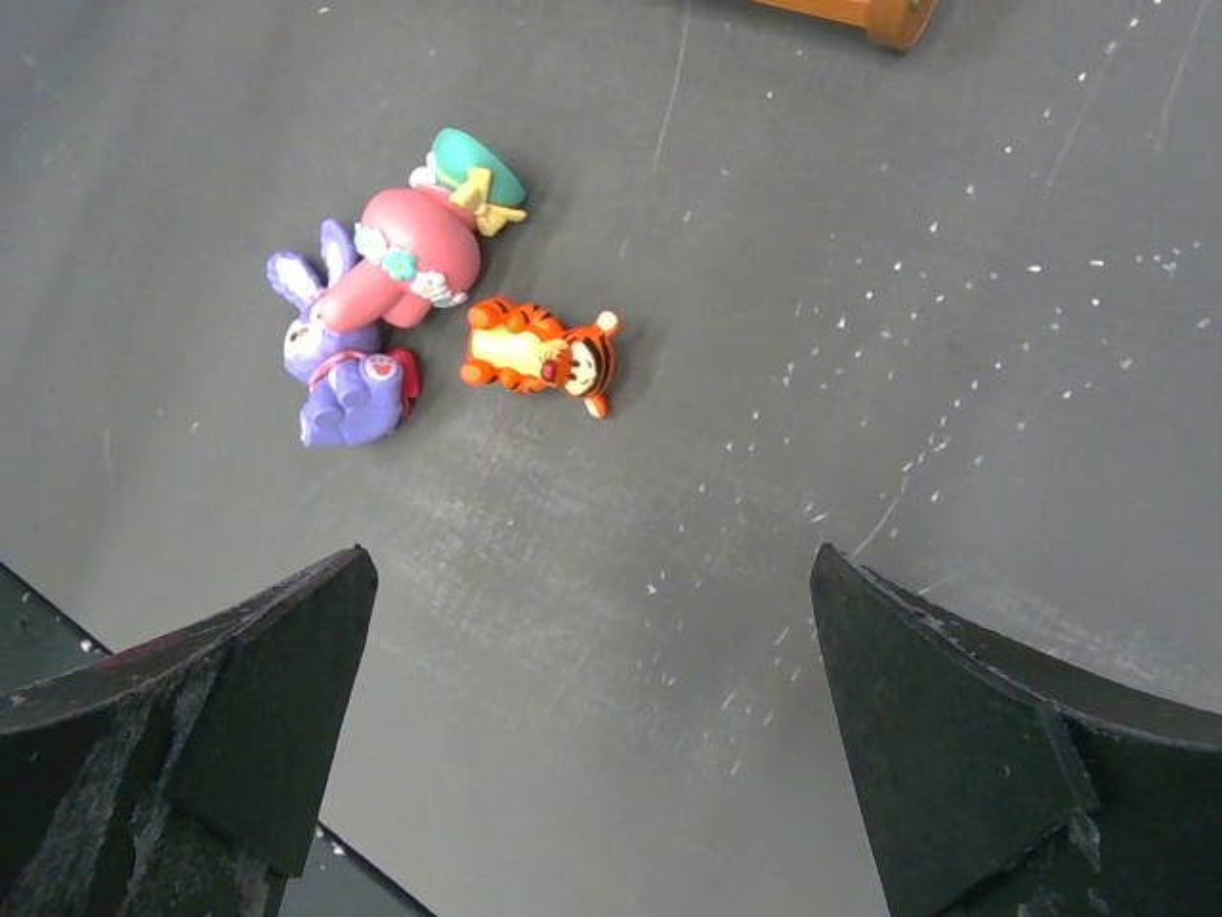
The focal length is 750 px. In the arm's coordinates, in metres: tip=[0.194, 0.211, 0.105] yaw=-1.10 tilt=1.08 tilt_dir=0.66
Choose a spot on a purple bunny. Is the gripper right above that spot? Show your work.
Purple bunny: at (363, 386)
Where the gripper would land: (694, 578)
Gap right in the image ≈ -0.103 m
Gap up in the image ≈ 0.062 m
Image right, in the arm's axes = (cos(yaw), sin(yaw)) = (cos(-1.10), sin(-1.10)) = (0.454, -0.891)
Image up, in the arm's axes = (-sin(yaw), cos(yaw)) = (0.891, 0.454)
Move = gap right × image right + gap up × image up = -0.103 × (0.454, -0.891) + 0.062 × (0.891, 0.454) = (0.008, 0.120) m
Goal = tip + move = (0.194, 0.211) + (0.008, 0.120) = (0.202, 0.331) m
Length of the move = √(0.008² + 0.120²) = 0.120 m
Lined up (within 0.02 m)? 0.120 ≥ 0.02, so no
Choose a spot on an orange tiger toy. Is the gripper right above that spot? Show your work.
Orange tiger toy: at (524, 352)
Where the gripper would land: (694, 578)
Gap right in the image ≈ -0.049 m
Gap up in the image ≈ 0.071 m
Image right, in the arm's axes = (cos(yaw), sin(yaw)) = (cos(-1.10), sin(-1.10)) = (0.454, -0.891)
Image up, in the arm's axes = (-sin(yaw), cos(yaw)) = (0.891, 0.454)
Move = gap right × image right + gap up × image up = -0.049 × (0.454, -0.891) + 0.071 × (0.891, 0.454) = (0.041, 0.076) m
Goal = tip + move = (0.194, 0.211) + (0.041, 0.076) = (0.235, 0.287) m
Length of the move = √(0.041² + 0.076²) = 0.086 m
Lined up (within 0.02 m)? 0.086 ≥ 0.02, so no
